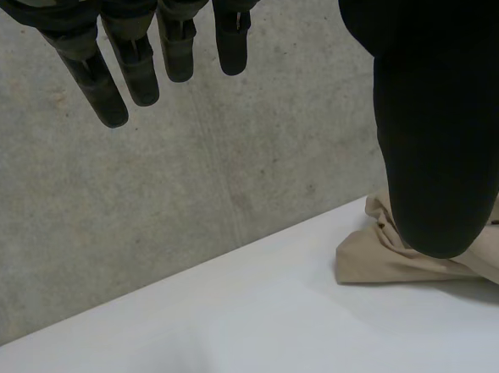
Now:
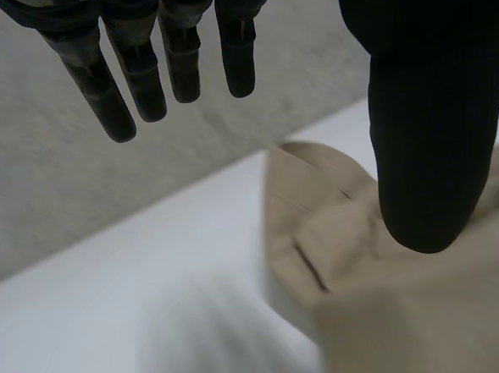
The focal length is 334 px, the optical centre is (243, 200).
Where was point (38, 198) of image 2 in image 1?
[72, 261]
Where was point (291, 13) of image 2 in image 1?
[323, 109]
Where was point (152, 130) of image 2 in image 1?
[183, 207]
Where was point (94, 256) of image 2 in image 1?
[115, 327]
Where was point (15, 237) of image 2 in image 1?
[46, 295]
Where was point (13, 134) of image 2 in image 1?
[60, 204]
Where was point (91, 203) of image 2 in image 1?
[118, 269]
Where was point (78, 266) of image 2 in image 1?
[99, 336]
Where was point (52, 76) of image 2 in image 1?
[102, 156]
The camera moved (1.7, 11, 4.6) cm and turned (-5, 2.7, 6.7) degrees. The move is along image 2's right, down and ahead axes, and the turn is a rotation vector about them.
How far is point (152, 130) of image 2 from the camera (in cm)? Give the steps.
Match in image 1: (183, 207)
Lens distortion: small
Corrected for the turn = (183, 207) rotated by (5, -2.7, -6.7) degrees = (166, 186)
Disparity in y = 186 - 130 = 56 px
Pixels from centre = 186 - 200 = -14 px
Depth = (focal length * move down - pixels from centre * move ahead) / disparity = (334 * 11 - (-14) * 4.6) / 56 = (3674 - (-64.4)) / 56 = 3738.4 / 56 = 66.8 cm
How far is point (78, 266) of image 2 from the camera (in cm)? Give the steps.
Match in image 1: (99, 336)
Lens distortion: small
Corrected for the turn = (99, 336) rotated by (5, -2.7, -6.7) degrees = (100, 322)
Disparity in y = 322 - 266 = 56 px
Pixels from centre = 322 - 200 = 122 px
Depth = (focal length * move down - pixels from centre * move ahead) / disparity = (334 * 11 - 122 * 4.6) / 56 = (3674 - 561.2) / 56 = 3112.8 / 56 = 55.6 cm
